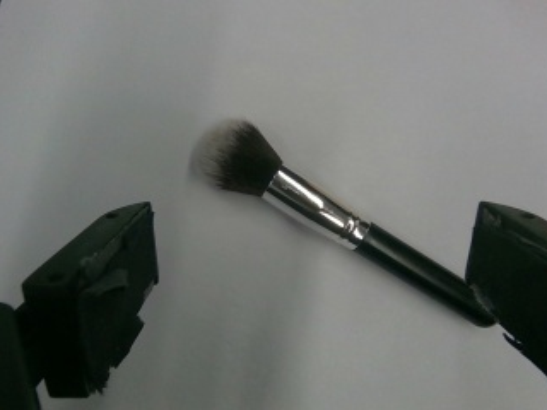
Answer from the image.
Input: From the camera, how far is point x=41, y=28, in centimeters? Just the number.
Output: 18.9
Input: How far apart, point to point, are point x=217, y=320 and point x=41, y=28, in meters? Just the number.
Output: 0.172
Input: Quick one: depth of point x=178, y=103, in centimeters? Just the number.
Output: 19.0
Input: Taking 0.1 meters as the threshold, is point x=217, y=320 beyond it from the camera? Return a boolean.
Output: true
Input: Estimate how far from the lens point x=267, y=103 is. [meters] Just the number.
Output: 0.195
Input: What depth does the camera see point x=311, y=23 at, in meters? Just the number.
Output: 0.205
